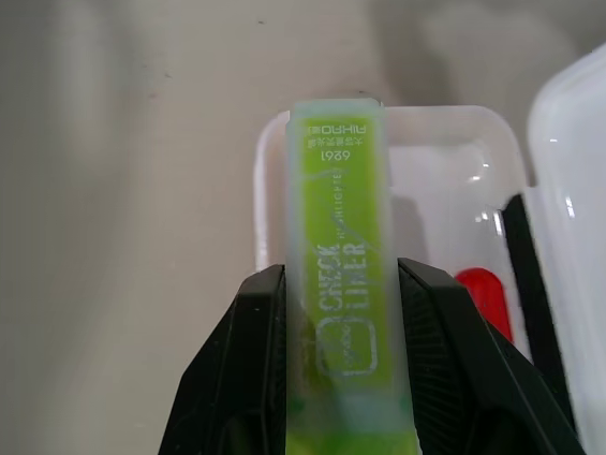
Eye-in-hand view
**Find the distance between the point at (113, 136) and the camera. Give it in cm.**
The camera is 16.4 centimeters from the point at (113, 136).

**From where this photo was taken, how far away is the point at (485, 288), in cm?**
Close to 14.7 centimeters.

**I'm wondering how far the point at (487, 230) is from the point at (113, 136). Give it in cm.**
14.8 centimeters or so.

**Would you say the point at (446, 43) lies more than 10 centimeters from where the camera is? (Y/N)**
Y

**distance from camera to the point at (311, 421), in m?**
I'd estimate 0.079 meters.

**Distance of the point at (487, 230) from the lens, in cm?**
Maybe 16.0 centimeters.

